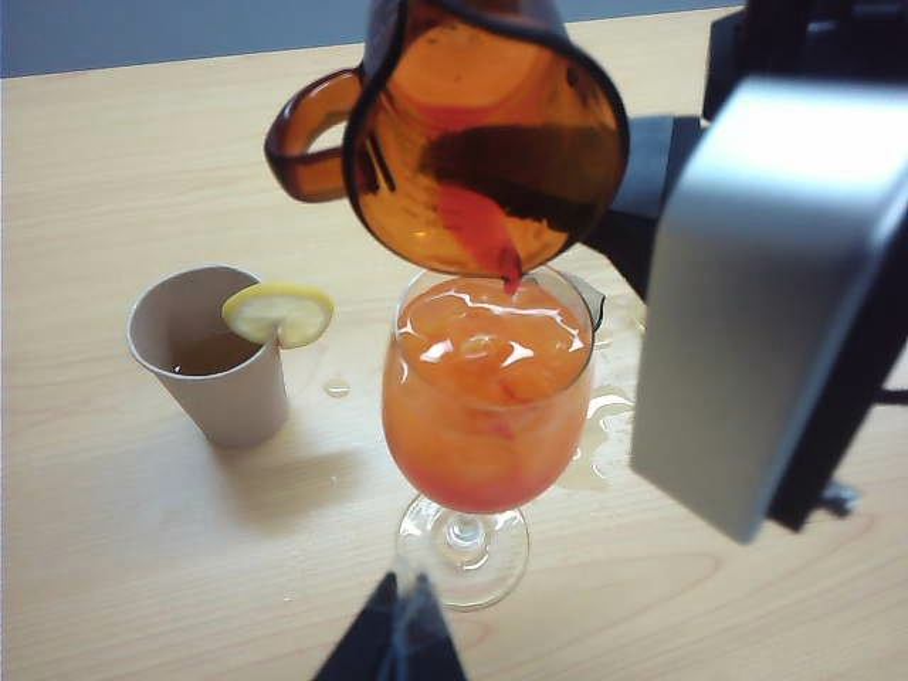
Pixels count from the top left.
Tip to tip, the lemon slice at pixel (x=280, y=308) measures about 5.4 centimeters.
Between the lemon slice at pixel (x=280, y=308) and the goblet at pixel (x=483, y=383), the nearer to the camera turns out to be the goblet.
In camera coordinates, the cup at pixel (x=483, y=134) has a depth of 14.4 centimeters.
